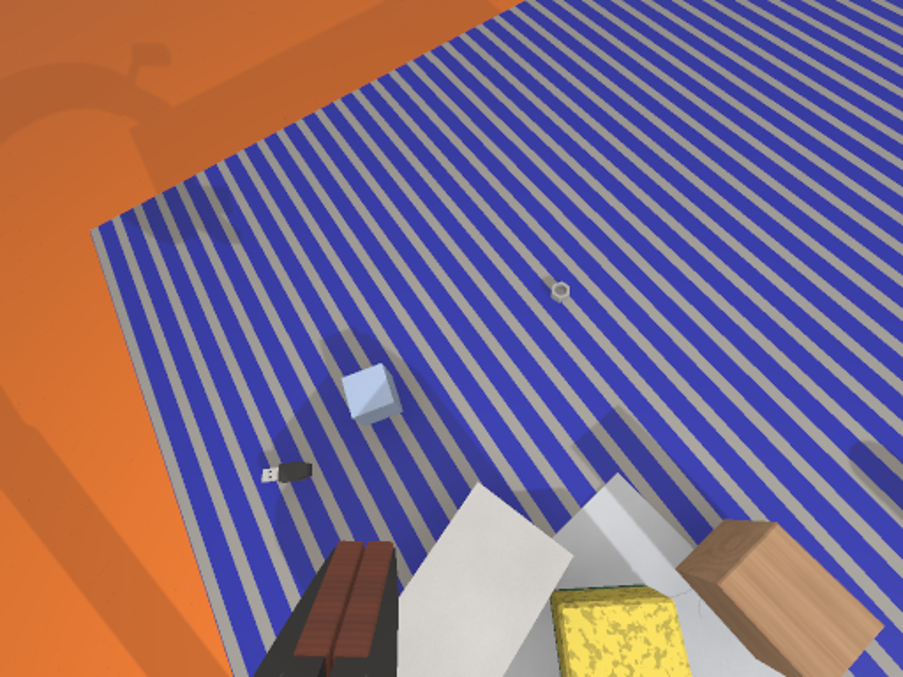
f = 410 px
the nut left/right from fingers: right by 9.9 centimeters
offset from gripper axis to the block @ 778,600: right by 17.2 centimeters; down by 7.4 centimeters
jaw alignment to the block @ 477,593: right by 3.4 centimeters; down by 6.2 centimeters
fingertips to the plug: 18.1 centimeters
